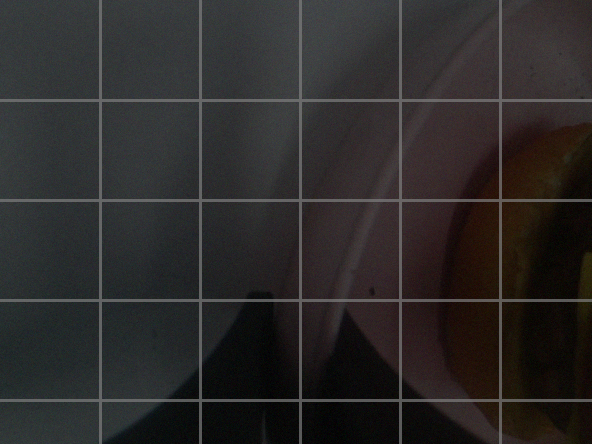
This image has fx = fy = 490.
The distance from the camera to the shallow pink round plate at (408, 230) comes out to 13.2 cm.
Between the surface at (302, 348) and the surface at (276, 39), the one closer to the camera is the surface at (302, 348).
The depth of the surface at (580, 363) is 11.5 cm.
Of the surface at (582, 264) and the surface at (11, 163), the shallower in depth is the surface at (11, 163).
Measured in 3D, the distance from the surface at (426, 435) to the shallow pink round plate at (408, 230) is 7.1 cm.
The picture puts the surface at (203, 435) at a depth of 6.4 cm.
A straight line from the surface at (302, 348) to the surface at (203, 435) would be 2.9 cm long.
